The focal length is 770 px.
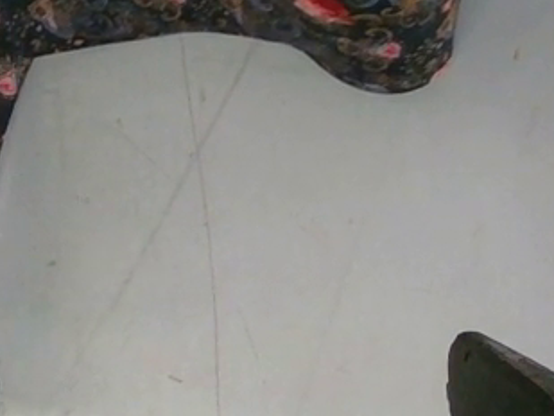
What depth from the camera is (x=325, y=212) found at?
30.4 centimetres

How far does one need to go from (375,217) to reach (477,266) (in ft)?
0.14

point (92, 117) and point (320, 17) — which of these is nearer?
point (320, 17)

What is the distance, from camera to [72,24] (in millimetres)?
312

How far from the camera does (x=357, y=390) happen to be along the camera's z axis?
301 millimetres

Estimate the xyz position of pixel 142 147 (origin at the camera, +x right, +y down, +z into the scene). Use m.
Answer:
(-0.057, -0.025, 0.325)

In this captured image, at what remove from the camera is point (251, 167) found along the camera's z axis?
1.025 feet

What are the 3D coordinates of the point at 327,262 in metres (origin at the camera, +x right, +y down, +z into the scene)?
(0.019, 0.022, 0.304)

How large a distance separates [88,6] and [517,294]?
0.20 metres

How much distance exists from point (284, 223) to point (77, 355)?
11.2cm

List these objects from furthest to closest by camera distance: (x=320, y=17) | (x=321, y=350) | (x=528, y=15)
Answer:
(x=321, y=350) > (x=528, y=15) > (x=320, y=17)

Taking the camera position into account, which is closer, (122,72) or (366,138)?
(366,138)

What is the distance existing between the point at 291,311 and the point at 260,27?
4.32 inches

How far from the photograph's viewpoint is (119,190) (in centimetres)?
32.8

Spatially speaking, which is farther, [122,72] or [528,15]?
[122,72]

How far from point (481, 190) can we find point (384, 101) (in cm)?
4.9

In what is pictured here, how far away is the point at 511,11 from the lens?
0.937 feet

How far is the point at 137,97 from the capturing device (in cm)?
32.5

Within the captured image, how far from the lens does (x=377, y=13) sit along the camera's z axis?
0.786ft

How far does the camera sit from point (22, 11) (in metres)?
0.31

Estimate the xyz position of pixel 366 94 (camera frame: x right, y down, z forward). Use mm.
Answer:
(33, -43, 300)

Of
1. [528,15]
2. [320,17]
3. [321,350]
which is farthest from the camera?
[321,350]

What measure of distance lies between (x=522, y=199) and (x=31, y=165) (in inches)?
8.09
